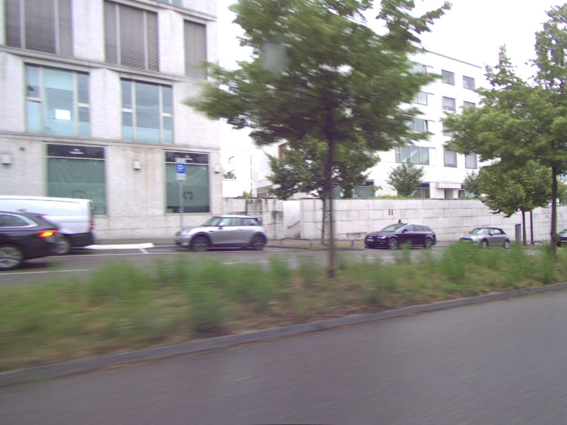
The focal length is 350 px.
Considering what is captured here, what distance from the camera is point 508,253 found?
942 centimetres

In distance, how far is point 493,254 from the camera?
9.17 m

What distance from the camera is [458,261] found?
7353 millimetres

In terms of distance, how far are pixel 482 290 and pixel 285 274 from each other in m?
4.03

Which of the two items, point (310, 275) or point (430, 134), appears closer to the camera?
point (310, 275)

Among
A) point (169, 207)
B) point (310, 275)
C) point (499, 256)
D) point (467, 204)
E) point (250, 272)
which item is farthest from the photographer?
point (467, 204)

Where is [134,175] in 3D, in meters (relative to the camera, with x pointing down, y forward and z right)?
(-1.96, 19.57, -8.20)

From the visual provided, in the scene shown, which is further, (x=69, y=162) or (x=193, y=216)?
(x=193, y=216)

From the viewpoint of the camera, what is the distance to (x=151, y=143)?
65.7 ft

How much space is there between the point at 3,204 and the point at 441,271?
12.7m

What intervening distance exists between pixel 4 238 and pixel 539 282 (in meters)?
12.9

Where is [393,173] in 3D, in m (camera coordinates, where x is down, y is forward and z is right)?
(-3.25, 30.23, 9.65)

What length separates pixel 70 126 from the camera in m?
18.5

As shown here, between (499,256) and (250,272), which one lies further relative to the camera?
(499,256)

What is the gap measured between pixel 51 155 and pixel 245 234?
11.2 m

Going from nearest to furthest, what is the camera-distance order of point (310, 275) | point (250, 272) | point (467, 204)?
1. point (250, 272)
2. point (310, 275)
3. point (467, 204)

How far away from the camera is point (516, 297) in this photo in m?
6.84

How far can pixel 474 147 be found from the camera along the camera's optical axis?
10982 millimetres

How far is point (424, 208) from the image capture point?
30.5 meters

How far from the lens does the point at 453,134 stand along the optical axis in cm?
1225

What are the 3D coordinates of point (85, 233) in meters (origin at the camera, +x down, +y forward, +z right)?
(0.67, 11.95, -6.65)

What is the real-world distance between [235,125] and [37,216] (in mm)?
6150

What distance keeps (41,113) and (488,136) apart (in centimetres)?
2001
